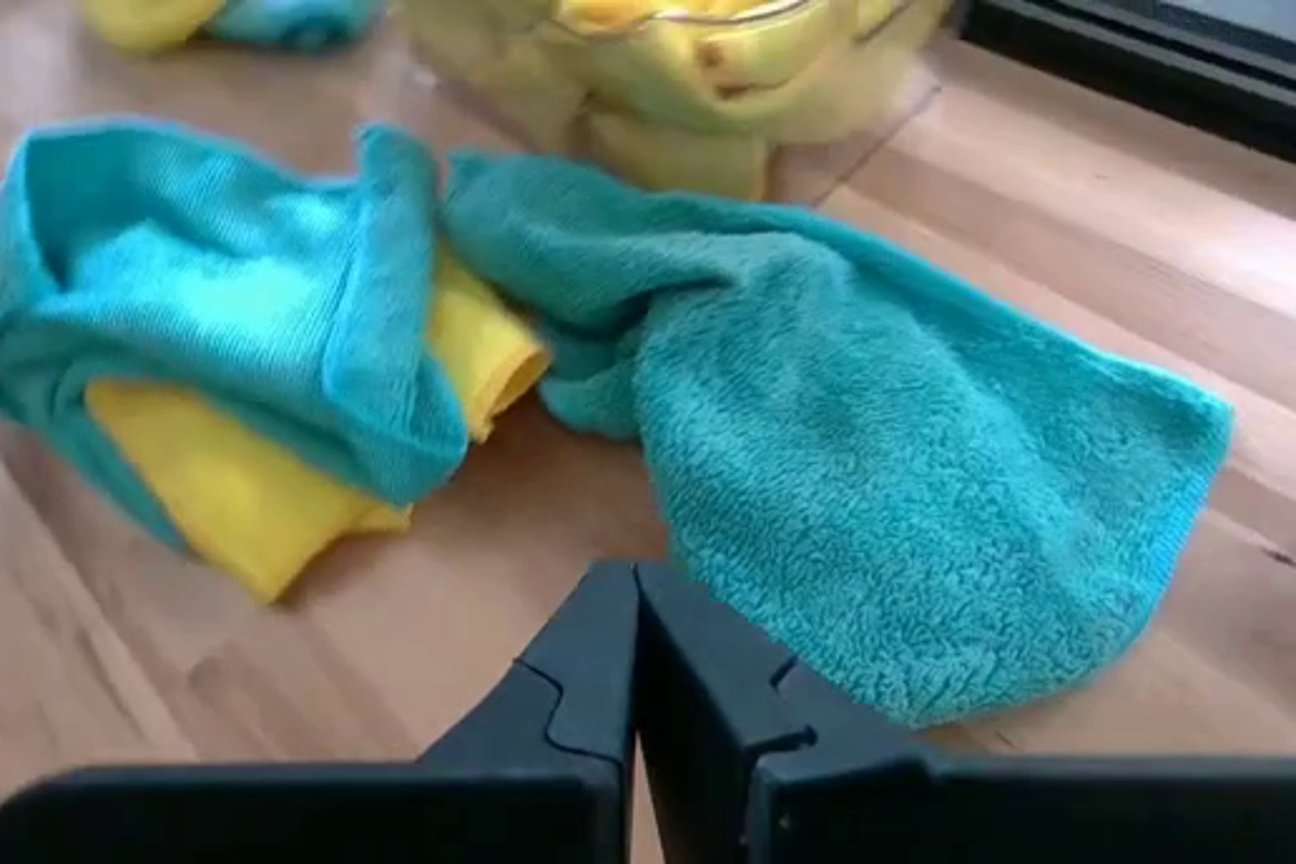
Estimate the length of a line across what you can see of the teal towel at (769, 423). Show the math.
Actual size ≈ 21.1 cm
Edge pixels: (539, 315), (1155, 604)
Apparent size = √((1155 − 539)² + (604 − 315)²) = 680 px
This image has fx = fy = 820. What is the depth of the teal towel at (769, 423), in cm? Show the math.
Distance = focal length × actual size / apparent size = 820 × 21.1 / 680 = 25.4 cm
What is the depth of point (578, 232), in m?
0.271
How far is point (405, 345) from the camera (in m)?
0.264
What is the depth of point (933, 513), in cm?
22.4
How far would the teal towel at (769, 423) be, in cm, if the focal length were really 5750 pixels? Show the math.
Distance = focal length × actual size / apparent size = 5750 × 21.1 / 680 = 178.4 cm
